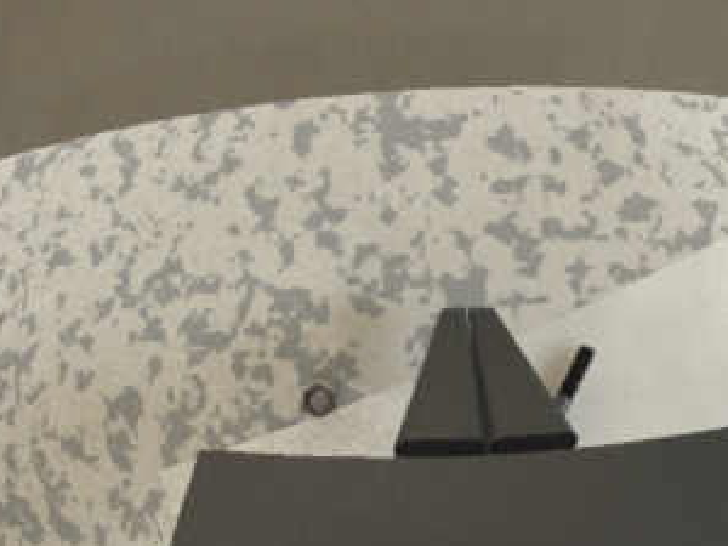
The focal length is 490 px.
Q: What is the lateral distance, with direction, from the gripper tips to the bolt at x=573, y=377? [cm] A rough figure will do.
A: 3 cm to the right.
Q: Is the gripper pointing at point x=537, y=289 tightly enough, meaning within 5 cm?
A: Yes.
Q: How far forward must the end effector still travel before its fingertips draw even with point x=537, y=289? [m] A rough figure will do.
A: 0.02 m.
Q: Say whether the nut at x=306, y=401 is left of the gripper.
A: Yes.
